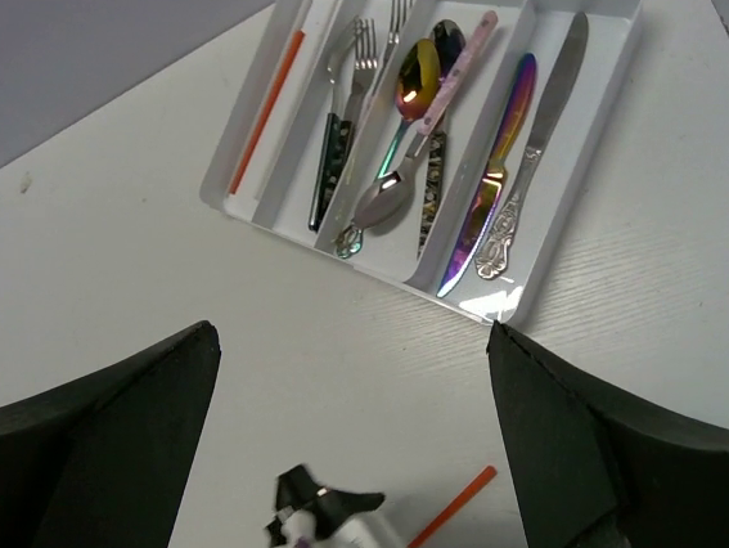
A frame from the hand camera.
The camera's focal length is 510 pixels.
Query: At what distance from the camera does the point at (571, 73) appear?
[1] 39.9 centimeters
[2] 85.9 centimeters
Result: 1
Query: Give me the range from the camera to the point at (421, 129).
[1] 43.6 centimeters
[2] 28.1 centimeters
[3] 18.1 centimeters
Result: 1
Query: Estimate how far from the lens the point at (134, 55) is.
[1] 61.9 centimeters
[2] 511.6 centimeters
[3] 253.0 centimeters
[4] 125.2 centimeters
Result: 1
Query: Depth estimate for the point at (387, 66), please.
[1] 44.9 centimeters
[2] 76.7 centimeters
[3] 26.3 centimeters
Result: 1
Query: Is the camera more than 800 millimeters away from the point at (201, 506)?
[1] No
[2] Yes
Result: 1
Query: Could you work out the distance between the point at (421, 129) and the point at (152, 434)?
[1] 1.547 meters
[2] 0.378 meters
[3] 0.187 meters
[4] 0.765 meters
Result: 2
